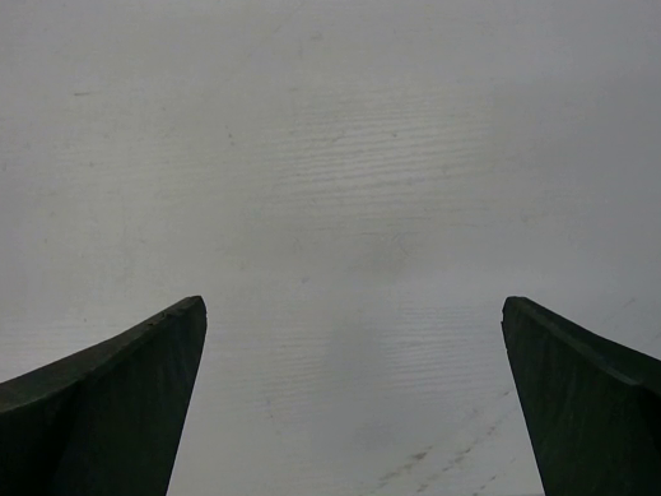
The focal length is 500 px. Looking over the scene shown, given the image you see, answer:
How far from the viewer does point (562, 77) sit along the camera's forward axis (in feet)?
0.954

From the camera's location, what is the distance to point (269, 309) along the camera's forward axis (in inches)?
12.23

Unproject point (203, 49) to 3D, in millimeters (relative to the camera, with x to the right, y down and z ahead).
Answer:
(-77, -121, 303)

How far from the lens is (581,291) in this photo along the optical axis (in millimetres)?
297

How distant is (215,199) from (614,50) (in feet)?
0.848

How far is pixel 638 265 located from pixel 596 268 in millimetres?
26

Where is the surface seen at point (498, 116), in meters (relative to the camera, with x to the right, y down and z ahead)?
(0.102, -0.079, 0.295)

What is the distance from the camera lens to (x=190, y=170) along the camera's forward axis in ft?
1.014

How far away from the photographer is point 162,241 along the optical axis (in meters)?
0.313

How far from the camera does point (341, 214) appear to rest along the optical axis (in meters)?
0.304

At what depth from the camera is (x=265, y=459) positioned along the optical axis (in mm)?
316

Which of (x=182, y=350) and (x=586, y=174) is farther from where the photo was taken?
(x=586, y=174)

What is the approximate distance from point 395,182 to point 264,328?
0.119 metres

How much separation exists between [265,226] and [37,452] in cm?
23.7

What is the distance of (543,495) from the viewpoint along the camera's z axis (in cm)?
30.6

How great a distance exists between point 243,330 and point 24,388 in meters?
0.228

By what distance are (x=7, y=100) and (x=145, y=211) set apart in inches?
4.32

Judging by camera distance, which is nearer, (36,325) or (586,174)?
(586,174)

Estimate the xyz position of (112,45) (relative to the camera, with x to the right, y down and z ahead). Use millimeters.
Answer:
(-132, -123, 306)

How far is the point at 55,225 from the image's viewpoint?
1.039ft

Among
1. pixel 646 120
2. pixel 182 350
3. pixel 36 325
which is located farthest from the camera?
pixel 36 325

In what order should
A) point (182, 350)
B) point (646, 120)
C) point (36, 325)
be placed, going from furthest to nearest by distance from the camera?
point (36, 325), point (646, 120), point (182, 350)
